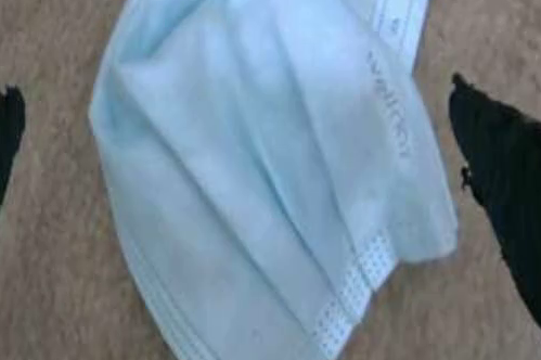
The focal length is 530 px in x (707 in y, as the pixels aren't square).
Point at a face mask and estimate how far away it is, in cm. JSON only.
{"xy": [274, 176], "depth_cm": 13.7}
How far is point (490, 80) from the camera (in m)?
0.161
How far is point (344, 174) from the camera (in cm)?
14.0
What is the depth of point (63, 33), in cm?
15.2
